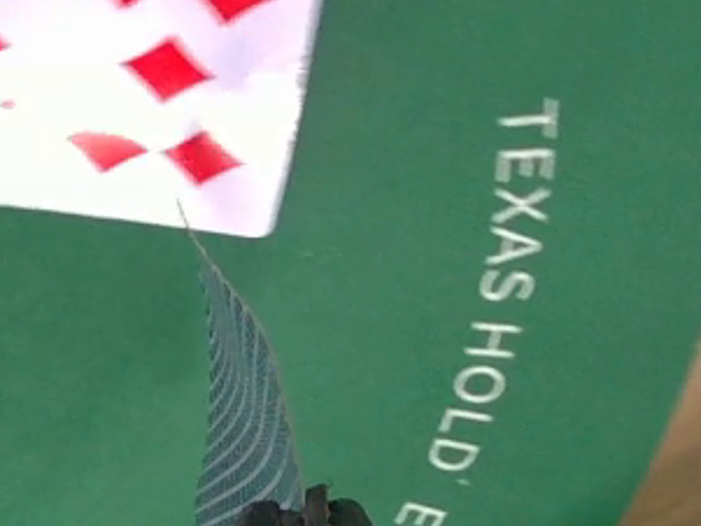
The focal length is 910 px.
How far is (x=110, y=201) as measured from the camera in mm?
169

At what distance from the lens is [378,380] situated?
0.648 feet

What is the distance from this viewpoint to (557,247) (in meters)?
0.192

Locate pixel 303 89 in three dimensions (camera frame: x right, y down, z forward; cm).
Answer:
(-0.9, -3.2, 16.8)

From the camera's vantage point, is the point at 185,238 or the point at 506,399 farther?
the point at 506,399

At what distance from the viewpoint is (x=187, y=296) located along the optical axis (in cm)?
18.2

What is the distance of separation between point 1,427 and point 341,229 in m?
0.082

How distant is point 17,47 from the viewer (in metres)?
0.154

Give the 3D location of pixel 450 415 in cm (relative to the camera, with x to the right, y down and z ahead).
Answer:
(2.2, 3.4, 20.4)

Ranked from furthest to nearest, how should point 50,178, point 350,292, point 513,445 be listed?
1. point 513,445
2. point 350,292
3. point 50,178

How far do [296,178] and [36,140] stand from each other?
4.9 cm

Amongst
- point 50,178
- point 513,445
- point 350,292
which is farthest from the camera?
point 513,445

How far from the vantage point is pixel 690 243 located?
7.74 inches

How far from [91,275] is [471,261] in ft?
0.251

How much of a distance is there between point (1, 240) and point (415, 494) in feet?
0.354

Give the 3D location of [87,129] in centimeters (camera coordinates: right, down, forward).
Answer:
(-4.8, -2.4, 16.2)

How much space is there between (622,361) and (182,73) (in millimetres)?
115

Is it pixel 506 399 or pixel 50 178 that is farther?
pixel 506 399

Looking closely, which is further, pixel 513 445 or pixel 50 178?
pixel 513 445

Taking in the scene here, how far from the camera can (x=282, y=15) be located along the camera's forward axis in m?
0.162

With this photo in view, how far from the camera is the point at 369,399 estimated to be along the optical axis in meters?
0.199

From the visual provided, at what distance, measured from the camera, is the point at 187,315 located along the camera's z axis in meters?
0.183

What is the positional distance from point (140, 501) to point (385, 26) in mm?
114
